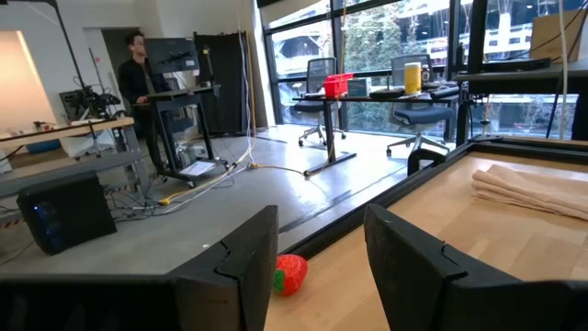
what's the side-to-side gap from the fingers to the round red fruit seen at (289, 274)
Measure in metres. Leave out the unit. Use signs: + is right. -0.019
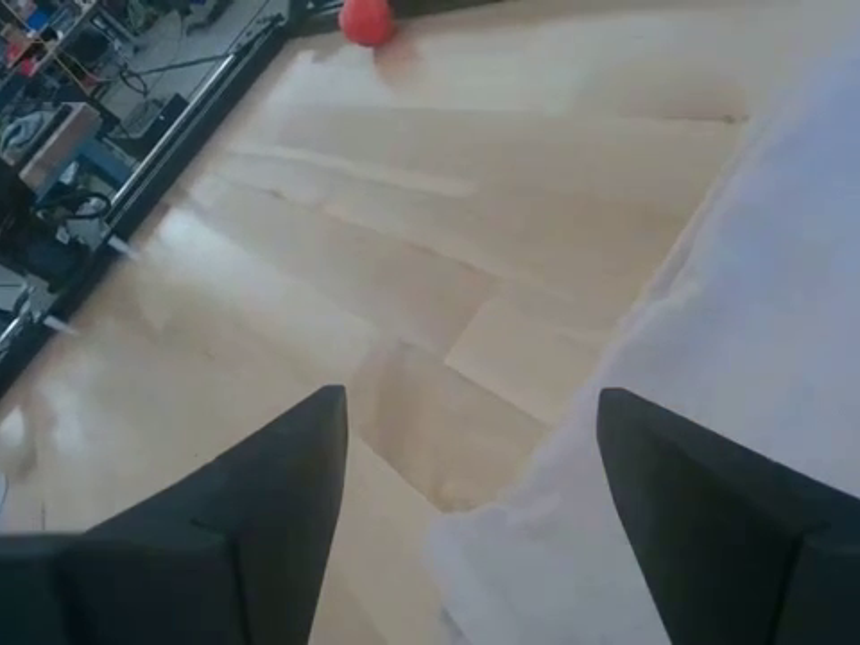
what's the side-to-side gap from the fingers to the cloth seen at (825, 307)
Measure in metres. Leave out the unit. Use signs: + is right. 0.099
